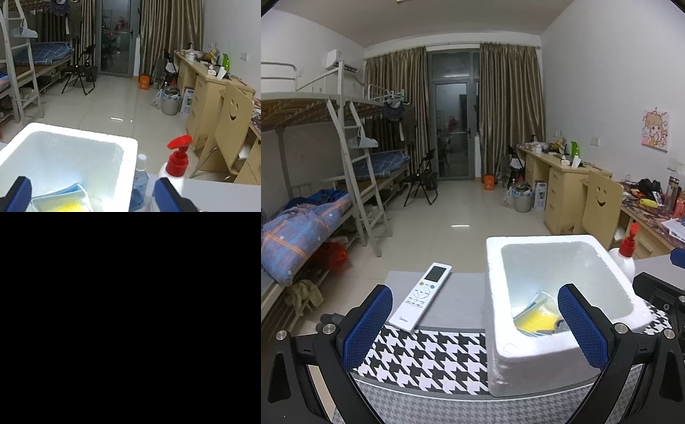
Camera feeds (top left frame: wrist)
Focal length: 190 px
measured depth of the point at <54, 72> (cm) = 302.7
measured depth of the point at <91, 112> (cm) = 230.3
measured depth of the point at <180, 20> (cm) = 323.9
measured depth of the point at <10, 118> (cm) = 193.5
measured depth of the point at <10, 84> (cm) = 166.1
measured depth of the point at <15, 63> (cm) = 255.7
